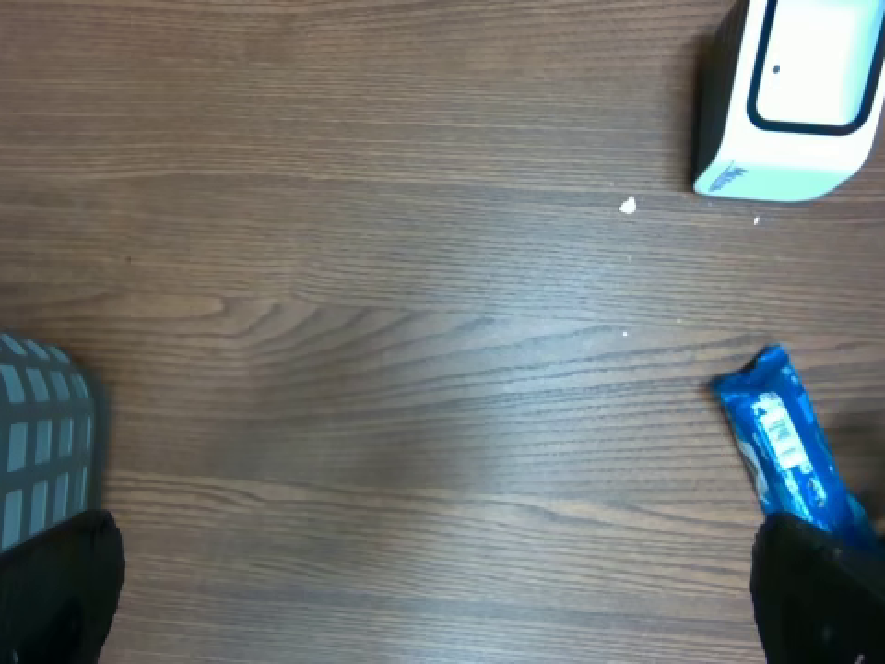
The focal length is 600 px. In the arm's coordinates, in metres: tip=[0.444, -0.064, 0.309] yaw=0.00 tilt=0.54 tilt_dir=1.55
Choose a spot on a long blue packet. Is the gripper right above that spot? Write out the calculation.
Long blue packet: pixel (780, 436)
Spot straight below the gripper: (420, 424)
Offset right in the image ~ 0.228 m
Offset up in the image ~ -0.003 m
Image right, in the arm's axes = (cos(yaw), sin(yaw)) = (cos(0.00), sin(0.00)) = (1.000, 0.000)
Image up, in the arm's axes = (-sin(yaw), cos(yaw)) = (0.000, 1.000)
Move = offset right * image right + offset up * image up = 0.228 * (1.000, 0.000) + (-0.003) * (0.000, 1.000) = (0.228, -0.003) m
New position = tip + move = (0.444, -0.064) + (0.228, -0.003) = (0.672, -0.067) m
Length of the move = sqrt(0.228**2 + (-0.003)**2) = 0.228 m
Lined up (within 0.02 m)? 0.228 >= 0.02, so no
